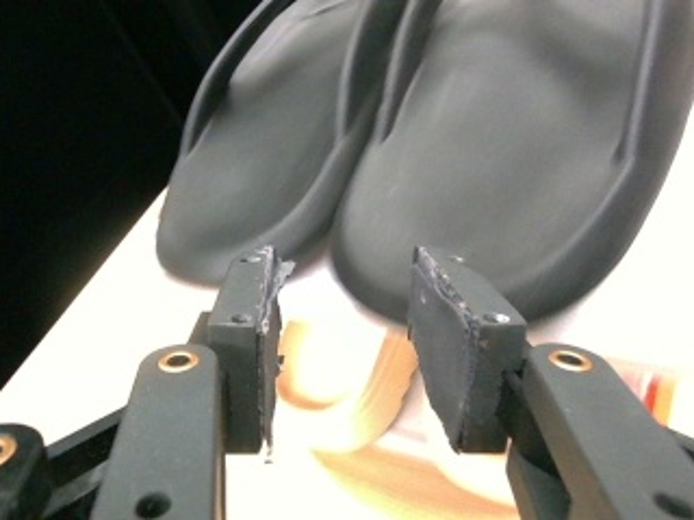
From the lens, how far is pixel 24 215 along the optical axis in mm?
1080

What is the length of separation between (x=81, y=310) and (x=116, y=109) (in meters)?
1.034

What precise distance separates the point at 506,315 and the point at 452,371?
1.4 centimetres

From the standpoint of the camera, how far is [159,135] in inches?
57.47

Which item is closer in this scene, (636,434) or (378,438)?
(636,434)

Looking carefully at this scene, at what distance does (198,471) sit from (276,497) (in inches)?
11.25

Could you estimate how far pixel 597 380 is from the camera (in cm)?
6.9

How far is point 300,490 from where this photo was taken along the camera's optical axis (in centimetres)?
30.1

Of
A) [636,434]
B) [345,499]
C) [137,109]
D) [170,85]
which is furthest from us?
[170,85]

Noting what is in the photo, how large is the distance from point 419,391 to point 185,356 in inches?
10.28

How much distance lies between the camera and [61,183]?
116.1 cm

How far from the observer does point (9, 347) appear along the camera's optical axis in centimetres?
106.5

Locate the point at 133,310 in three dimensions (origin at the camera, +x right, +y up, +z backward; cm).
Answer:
(-21.3, -5.1, -45.3)

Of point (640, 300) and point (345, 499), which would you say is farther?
point (640, 300)

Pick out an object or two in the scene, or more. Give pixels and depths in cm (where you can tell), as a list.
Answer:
- cream slipper (358, 369): 27.9 cm
- black flip-flops (521, 141)

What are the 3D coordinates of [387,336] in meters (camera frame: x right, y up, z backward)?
(0.023, -0.045, -0.279)

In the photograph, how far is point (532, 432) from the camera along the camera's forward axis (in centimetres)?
7.1

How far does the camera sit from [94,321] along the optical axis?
18.15 inches
